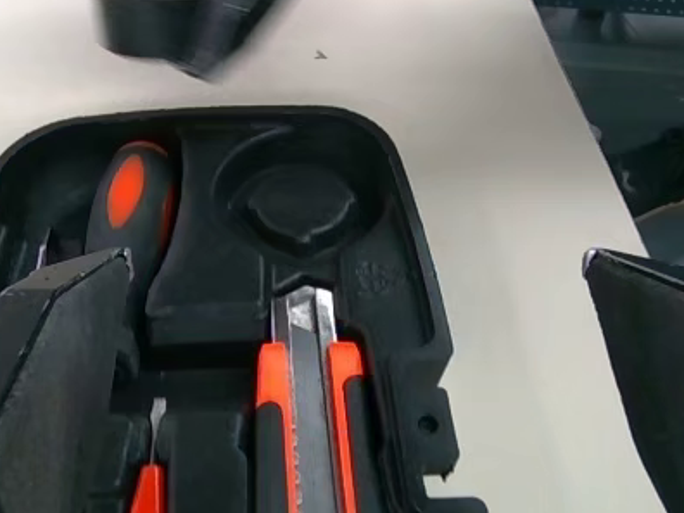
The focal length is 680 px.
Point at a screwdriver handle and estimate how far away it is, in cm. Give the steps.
Position in the image: (135, 197)
Endpoints: (92, 211), (169, 236)
Apparent size = sqrt((169 - 92)**2 + (236 - 211)**2) = 81 px
Physical size ~ 2.7 cm
Depth = focal length * physical size / apparent size = 680 * 2.7 / 81 = 22.7 cm
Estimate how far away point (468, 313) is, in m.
0.218
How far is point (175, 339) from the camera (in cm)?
19.3
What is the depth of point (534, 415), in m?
0.195
